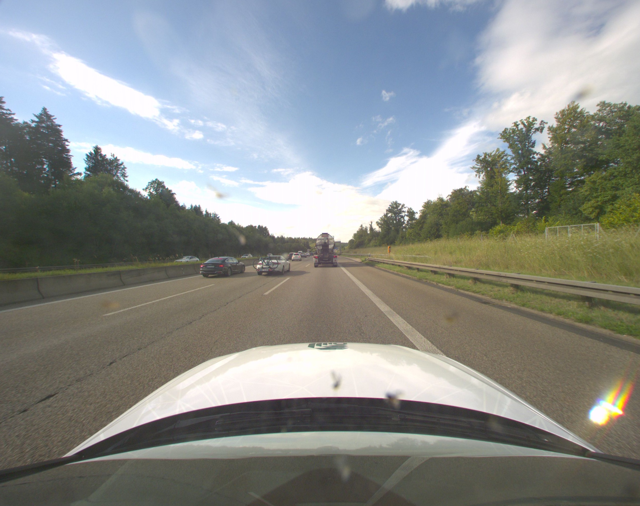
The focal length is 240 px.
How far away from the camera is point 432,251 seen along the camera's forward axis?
21505 mm

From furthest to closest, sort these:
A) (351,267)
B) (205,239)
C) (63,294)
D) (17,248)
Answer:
1. (205,239)
2. (17,248)
3. (351,267)
4. (63,294)

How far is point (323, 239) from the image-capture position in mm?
25237

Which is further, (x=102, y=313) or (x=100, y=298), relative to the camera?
(x=100, y=298)

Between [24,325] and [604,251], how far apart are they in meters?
17.2

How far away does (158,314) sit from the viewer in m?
6.25

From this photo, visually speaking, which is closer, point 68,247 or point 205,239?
point 68,247

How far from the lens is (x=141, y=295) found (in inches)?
367

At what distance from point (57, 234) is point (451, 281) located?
1738 inches

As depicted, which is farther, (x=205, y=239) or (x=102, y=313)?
(x=205, y=239)

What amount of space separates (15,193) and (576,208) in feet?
248

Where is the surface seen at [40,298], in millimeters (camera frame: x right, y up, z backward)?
(-10513, -1699, -8862)

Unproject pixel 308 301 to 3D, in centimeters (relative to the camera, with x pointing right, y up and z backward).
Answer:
(-50, -153, -746)

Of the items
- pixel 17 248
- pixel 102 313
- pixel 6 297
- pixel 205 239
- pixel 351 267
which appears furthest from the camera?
pixel 205 239

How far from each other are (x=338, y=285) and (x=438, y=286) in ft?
14.2

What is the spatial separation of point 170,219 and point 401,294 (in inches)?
2184

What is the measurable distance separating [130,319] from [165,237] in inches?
1854

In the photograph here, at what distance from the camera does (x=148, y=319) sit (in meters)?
5.80

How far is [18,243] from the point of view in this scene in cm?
2891

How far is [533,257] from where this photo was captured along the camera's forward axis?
11.4 m

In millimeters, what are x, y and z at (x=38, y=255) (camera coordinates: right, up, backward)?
(-32494, -465, -27191)

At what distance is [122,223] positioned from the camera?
3681cm

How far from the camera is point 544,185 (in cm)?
5126
